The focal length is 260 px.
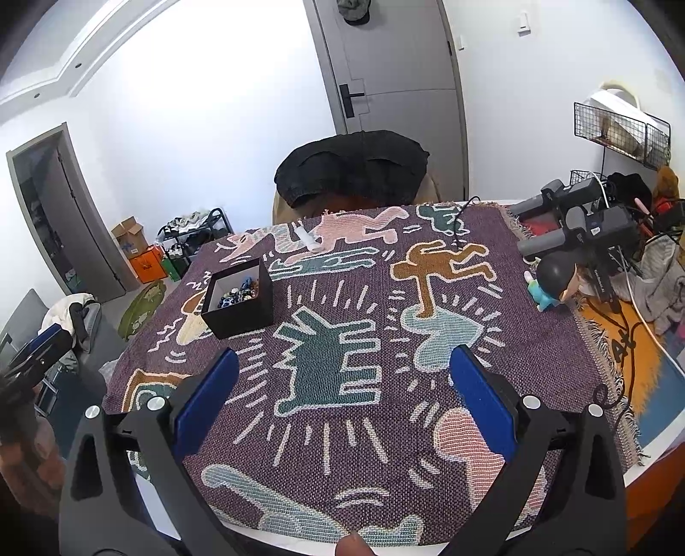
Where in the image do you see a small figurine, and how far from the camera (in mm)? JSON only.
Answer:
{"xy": [552, 278], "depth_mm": 260}

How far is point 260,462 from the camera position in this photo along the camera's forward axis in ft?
0.746

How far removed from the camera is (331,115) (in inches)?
59.82

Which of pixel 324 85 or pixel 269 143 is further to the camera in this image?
pixel 269 143

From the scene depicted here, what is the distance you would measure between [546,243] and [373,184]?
1.708 ft

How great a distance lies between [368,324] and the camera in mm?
366

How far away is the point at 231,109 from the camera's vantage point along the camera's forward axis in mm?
1471

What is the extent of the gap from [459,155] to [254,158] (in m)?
1.477

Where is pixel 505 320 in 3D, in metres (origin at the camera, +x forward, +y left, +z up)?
(0.309, -0.224, -0.064)

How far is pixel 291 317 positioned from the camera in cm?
40.8

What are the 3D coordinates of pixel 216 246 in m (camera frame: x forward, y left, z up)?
(0.669, 0.350, 0.075)

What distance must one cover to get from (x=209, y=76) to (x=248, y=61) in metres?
0.310

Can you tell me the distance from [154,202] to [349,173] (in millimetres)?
2120

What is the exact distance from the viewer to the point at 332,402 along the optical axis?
0.279 metres

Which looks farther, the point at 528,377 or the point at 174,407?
the point at 528,377

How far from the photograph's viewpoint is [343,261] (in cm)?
49.8

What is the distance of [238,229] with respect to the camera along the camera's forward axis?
208.9cm

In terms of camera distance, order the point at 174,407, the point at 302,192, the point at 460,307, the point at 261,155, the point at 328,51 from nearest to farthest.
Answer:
the point at 174,407
the point at 460,307
the point at 302,192
the point at 328,51
the point at 261,155
